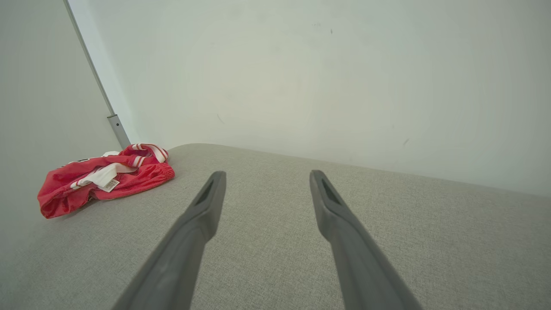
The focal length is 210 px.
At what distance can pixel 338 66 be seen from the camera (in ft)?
1.577

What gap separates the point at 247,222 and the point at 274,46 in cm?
44.5

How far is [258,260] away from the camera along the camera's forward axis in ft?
0.769

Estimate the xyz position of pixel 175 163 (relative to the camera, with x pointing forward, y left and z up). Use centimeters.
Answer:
(48.8, 22.8, -2.1)

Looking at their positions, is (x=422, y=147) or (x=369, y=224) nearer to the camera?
(x=369, y=224)

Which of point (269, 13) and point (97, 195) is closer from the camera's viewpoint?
point (97, 195)

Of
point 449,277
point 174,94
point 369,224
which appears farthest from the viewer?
point 174,94

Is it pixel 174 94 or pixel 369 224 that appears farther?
pixel 174 94

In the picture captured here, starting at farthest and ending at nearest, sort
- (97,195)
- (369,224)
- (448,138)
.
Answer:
(448,138) > (97,195) > (369,224)

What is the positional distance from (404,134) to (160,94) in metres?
0.858

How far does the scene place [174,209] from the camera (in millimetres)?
329

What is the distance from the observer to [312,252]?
9.30 inches

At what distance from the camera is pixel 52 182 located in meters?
0.353

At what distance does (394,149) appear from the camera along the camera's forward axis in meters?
0.495

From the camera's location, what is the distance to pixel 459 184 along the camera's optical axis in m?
0.333

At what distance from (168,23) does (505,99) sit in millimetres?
880

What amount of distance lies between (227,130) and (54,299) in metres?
0.580

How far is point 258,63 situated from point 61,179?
1.623ft

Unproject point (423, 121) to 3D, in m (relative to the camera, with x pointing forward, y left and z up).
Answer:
(0.441, -0.316, 0.069)

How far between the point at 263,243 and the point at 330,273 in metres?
0.082

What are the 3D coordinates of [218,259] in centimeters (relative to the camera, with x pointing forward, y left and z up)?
(24.1, 6.4, -12.1)

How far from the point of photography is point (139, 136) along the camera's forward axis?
1.064 m

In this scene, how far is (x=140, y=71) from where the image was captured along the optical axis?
2.773 feet
